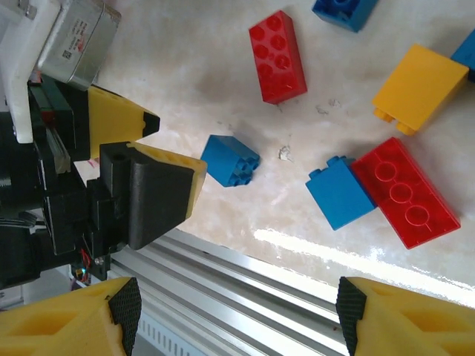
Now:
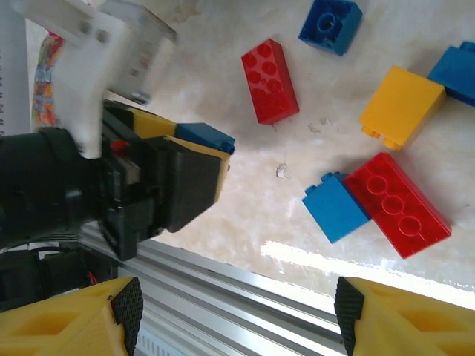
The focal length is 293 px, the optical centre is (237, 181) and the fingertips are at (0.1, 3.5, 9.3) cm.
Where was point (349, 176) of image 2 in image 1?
[356, 161]
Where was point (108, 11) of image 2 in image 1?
out of view
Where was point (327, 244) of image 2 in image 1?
[329, 231]
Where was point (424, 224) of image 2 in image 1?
[432, 214]
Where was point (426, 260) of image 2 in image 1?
[430, 252]
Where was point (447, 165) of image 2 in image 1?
[461, 154]
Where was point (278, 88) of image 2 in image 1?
[287, 65]
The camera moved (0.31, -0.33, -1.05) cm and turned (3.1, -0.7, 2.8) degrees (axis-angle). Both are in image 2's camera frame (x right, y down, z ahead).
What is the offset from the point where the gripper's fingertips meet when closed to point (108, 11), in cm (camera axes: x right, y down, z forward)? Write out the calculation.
In image 1: out of view, so can't triangulate
Depth by eye ≈ 13.4 cm
Right of the camera ≈ -6.0 cm
Down from the camera ≈ -7.9 cm
From the fingertips = (right, down, depth) - fingertips = (-6.0, -7.9, 13.4) - (0.1, 3.5, 9.3) = (-6.1, -11.4, 4.1) cm
Would the fingertips close on that exact spot? no
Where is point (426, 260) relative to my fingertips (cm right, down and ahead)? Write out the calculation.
In image 1: (430, 252)
Lens distortion: small
Corrected for the turn = (430, 252) rotated by (-3.1, 0.7, -2.8) degrees = (442, 260)
Disparity in x = 442 - 426 = 16 px
Pixels from centre = 442 - 237 = 205 px
Depth = (focal length × move right - pixels from centre × move ahead) / disparity = (293 × 0.31 - 205 × (-1.05)) / 16 = (90.83 - (-215.25)) / 16 = 306.08 / 16 = 19.1 cm
Right of the camera ≈ 12.5 cm
Down from the camera ≈ 5.3 cm
From the fingertips = (right, down, depth) - fingertips = (12.5, 5.3, 19.1) - (0.1, 3.5, 9.3) = (12.4, 1.8, 9.8) cm
Would the fingertips close on that exact spot? no
